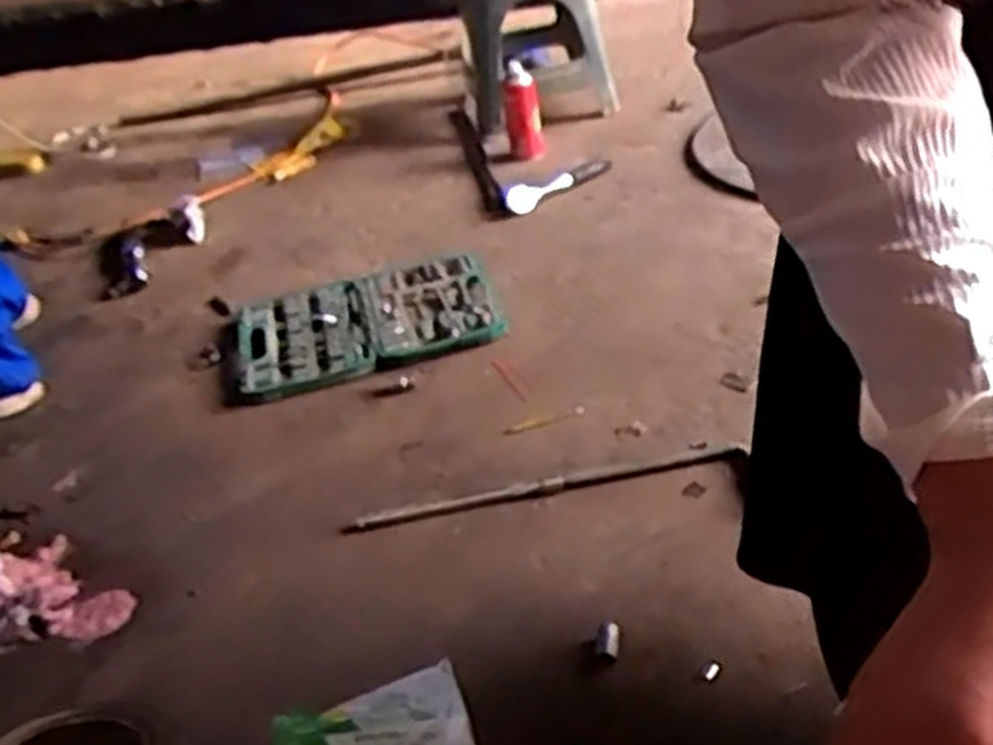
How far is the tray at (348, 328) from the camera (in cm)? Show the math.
Edge pixels: (228, 362), (492, 290)
Real span ≈ 42.1 cm
Span in pixels = √((492 − 228)² + (362 − 290)²) = 274 px
Focal length ≈ 1010 px
Depth = focal length × real span ÷ span in pixels = 1010 × 42.1 ÷ 274 = 155.2 cm
